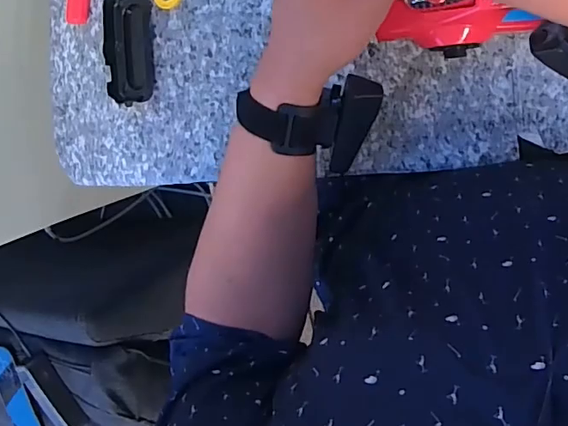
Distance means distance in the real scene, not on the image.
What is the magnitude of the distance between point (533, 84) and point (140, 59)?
14.73 inches

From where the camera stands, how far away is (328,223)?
0.563 metres

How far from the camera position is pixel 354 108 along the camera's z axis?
363mm

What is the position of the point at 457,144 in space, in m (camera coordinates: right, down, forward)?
(0.149, -0.058, 0.432)

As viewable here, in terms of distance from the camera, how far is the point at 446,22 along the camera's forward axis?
36.0cm

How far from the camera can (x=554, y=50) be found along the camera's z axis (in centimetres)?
26.1

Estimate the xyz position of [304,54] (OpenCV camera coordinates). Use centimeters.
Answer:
(1.0, -9.6, 31.7)

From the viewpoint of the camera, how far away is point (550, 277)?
0.856 feet

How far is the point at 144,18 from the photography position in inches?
18.96

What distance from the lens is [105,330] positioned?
2.280 ft

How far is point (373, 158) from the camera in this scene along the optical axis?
0.457 meters

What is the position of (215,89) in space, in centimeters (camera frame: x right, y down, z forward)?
(-6.8, -11.1, 49.1)

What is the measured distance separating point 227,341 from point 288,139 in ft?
0.515

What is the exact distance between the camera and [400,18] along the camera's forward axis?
36.8 centimetres
